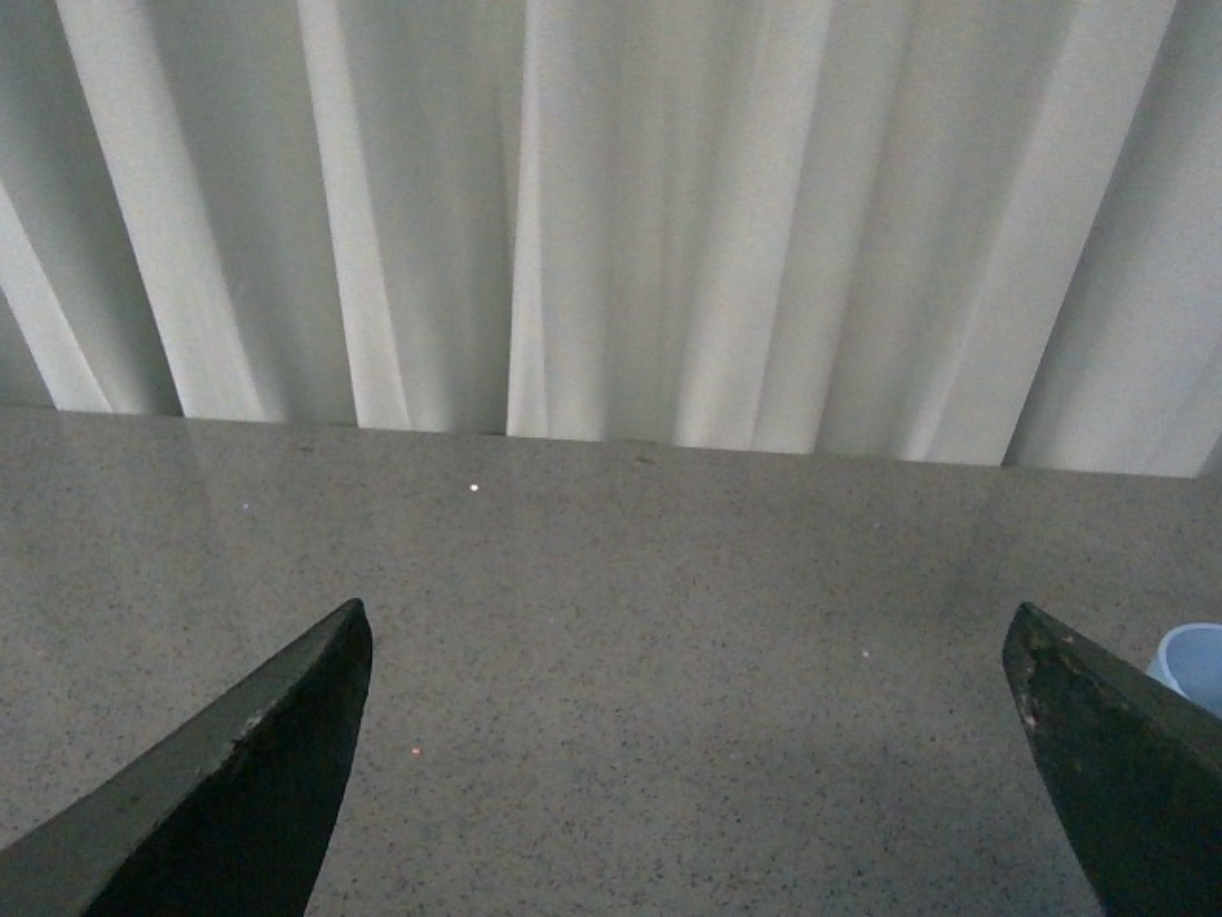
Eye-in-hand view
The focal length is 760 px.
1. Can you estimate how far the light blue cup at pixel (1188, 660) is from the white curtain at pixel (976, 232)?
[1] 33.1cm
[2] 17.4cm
[1] 33.1cm
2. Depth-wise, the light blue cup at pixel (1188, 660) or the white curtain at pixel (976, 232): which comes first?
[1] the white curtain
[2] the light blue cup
[2] the light blue cup
